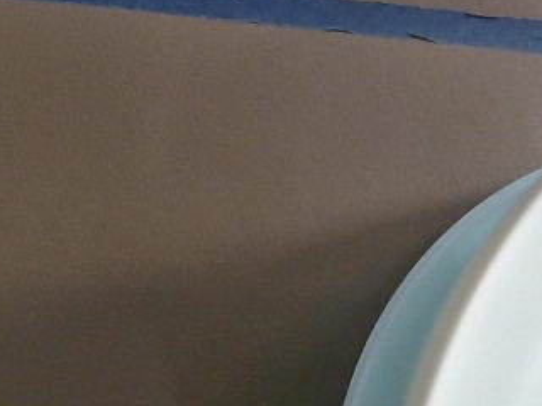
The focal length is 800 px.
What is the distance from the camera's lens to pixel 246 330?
0.22 m

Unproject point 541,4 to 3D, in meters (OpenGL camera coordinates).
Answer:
(0.077, 0.057, -0.220)

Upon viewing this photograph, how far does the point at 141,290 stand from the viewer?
0.714ft

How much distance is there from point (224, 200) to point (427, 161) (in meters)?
0.06

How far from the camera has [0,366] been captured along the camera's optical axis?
21.6 cm

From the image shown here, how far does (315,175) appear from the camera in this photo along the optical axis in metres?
0.22

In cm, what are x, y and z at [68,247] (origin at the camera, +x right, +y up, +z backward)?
(-5.2, -1.1, -21.5)

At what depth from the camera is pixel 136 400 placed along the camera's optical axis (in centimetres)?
22.0

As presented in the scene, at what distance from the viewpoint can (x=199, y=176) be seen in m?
0.22

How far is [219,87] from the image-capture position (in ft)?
0.70

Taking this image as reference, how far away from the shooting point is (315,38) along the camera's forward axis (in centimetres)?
21.5

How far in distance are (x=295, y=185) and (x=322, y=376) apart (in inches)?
2.09

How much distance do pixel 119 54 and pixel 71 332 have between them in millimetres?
73

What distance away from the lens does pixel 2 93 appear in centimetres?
21.1

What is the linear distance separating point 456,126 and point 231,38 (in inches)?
2.64

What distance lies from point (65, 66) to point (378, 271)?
3.93 inches

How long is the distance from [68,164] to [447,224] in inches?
4.08

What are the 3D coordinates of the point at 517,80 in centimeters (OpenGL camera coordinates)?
(7.0, 3.5, -22.1)
